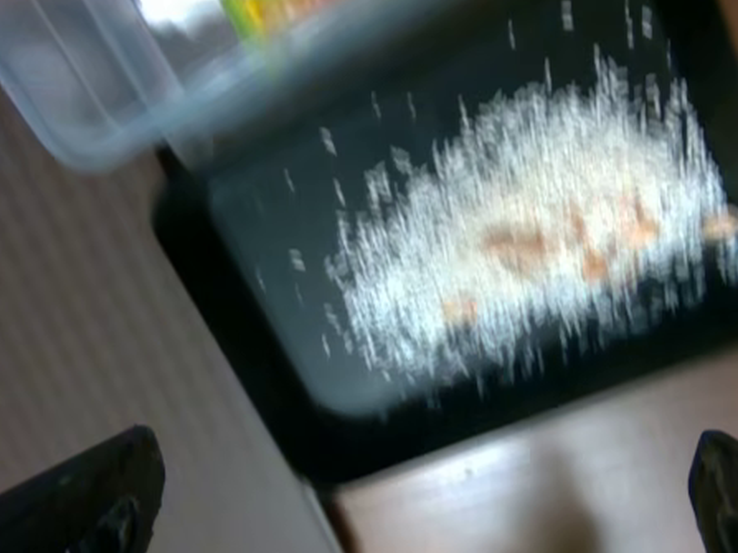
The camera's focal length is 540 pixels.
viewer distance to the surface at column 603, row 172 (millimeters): 255
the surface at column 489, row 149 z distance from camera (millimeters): 266
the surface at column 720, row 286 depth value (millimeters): 258
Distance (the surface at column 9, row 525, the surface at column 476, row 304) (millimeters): 241
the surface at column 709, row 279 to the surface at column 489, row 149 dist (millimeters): 131
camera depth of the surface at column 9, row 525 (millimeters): 67
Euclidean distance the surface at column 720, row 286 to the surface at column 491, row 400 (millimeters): 134
